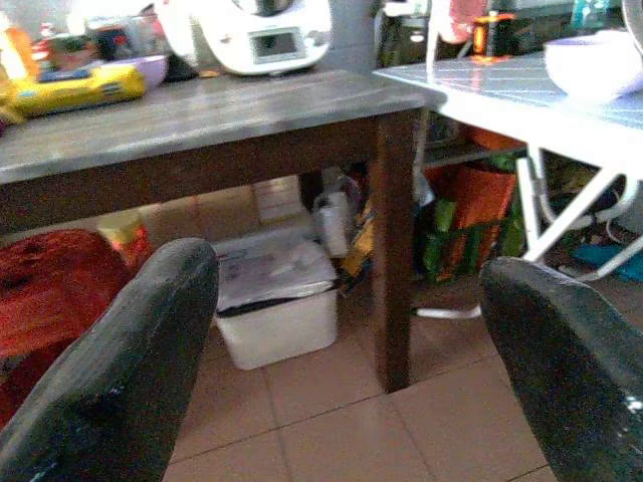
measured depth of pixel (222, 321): 920 mm
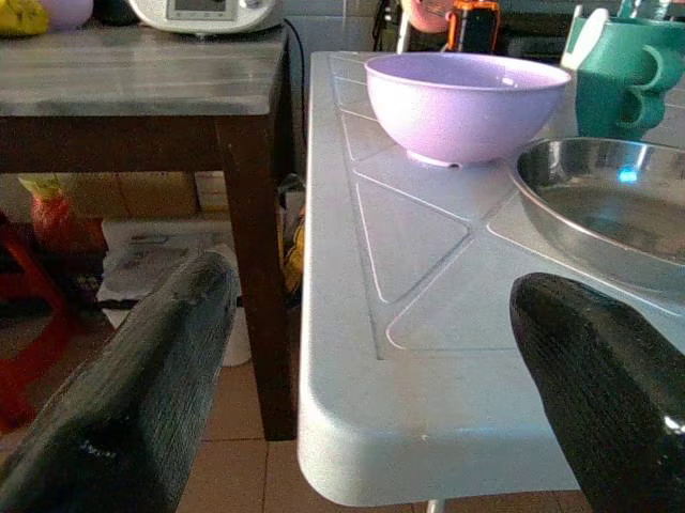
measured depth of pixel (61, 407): 56 mm
